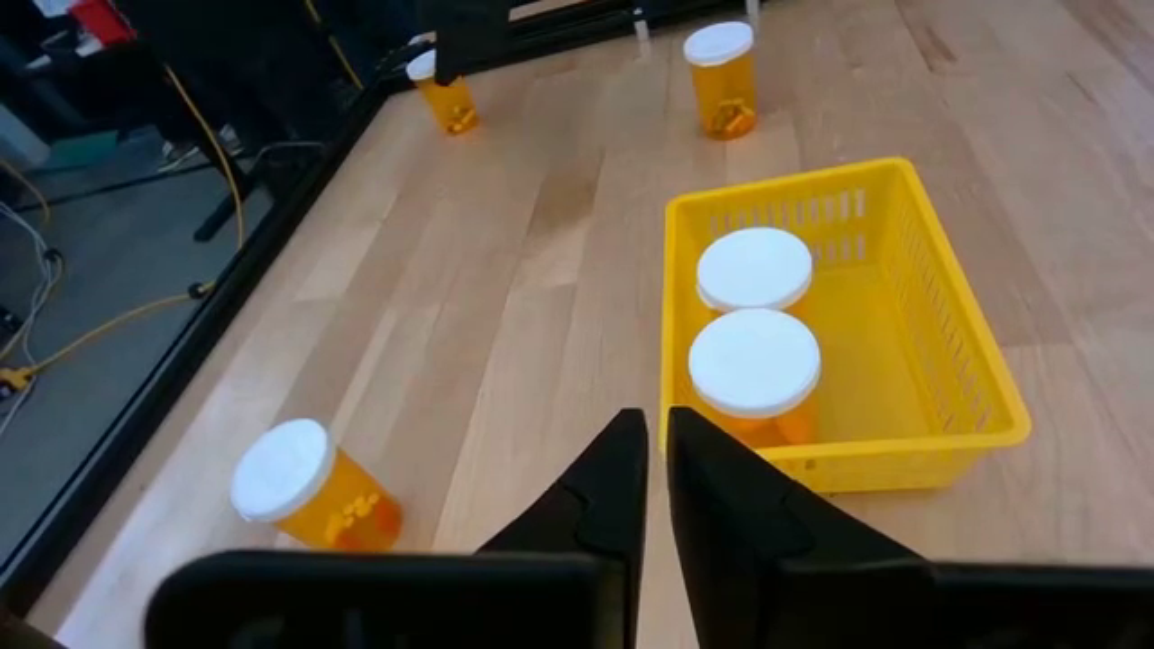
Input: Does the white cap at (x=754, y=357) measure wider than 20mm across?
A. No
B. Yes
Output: B. Yes
